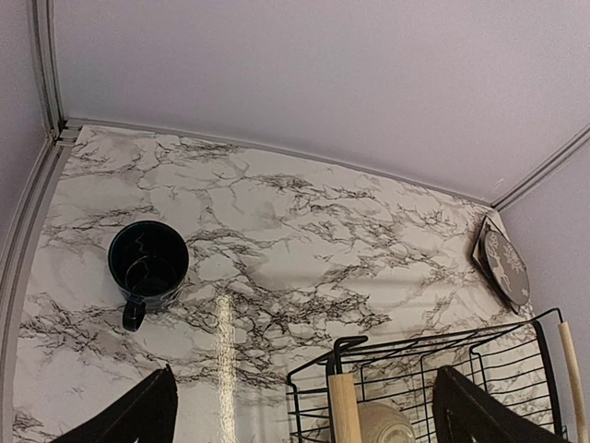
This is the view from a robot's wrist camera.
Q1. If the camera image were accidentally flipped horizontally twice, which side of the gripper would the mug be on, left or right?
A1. Left

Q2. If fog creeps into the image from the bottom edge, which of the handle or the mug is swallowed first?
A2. The handle

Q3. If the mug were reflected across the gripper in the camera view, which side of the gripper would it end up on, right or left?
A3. Right

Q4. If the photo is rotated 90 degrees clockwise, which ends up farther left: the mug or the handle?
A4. The handle

